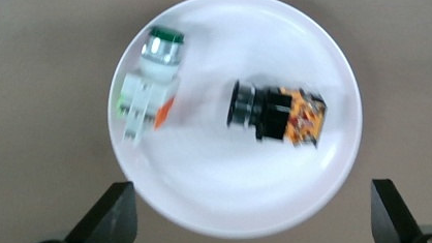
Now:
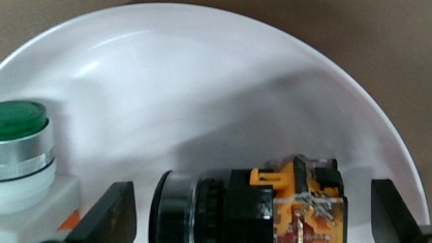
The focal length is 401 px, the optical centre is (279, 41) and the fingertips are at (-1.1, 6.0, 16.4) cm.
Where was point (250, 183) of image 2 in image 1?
[280, 93]
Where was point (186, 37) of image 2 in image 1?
[261, 14]
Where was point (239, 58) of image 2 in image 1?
[284, 31]
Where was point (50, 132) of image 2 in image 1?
[182, 46]
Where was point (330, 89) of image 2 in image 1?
[326, 54]
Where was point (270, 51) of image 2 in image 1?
[301, 30]
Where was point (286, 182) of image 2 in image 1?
[297, 95]
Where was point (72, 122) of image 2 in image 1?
[189, 46]
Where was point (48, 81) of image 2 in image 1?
[182, 22]
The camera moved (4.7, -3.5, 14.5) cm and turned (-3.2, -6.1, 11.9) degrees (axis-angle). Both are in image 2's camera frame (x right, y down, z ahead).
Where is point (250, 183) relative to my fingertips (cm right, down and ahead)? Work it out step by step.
Same point in image 1: (280, 93)
Lens distortion: small
Without the rotation = (280, 93) rotated by (3.2, 6.1, -11.9) degrees = (331, 65)
Parallax in y = 65 - 183 = -118 px
Pixels from centre = 65 - 41 = 24 px
Depth = (focal length * move down - pixels from centre * move ahead) / parallax = (401 * (-3.5) - 24 * 14.5) / (-118) = (-1403.5 - 348) / (-118) = -1751.5 / (-118) = 14.8 cm
Right of the camera = (x - centre x) * depth / focal length = (250 - 279) * 14.8 / 401 = -1.1 cm
Down from the camera = (y - centre y) * depth / focal length = (183 - 41) * 14.8 / 401 = 5.2 cm
Offset = (right, down, depth) - fingertips = (-1.1, 5.2, 14.8) - (-1.1, 6.0, 16.4) = (0.0, -0.8, -1.6) cm
Would the fingertips close on that exact spot? yes
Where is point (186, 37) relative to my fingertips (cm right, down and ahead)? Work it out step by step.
Same point in image 1: (261, 14)
Lens distortion: small
Without the rotation = (261, 14) rotated by (3.2, 6.1, -11.9) degrees = (296, -9)
Parallax in x = 296 - 186 = 110 px
Pixels from centre = 296 - 279 = 17 px
Depth = (focal length * move right - pixels from centre * move ahead) / parallax = (401 * 4.7 - 17 * 14.5) / 110 = (1884.7 - 246.5) / 110 = 1638.2 / 110 = 14.9 cm
Right of the camera = (x - centre x) * depth / focal length = (186 - 279) * 14.9 / 401 = -3.5 cm
Down from the camera = (y - centre y) * depth / focal length = (37 - 41) * 14.9 / 401 = -0.1 cm
Offset = (right, down, depth) - fingertips = (-3.5, -0.1, 14.9) - (-1.1, 6.0, 16.4) = (-2.4, -6.1, -1.5) cm
Would the fingertips close on that exact spot? no
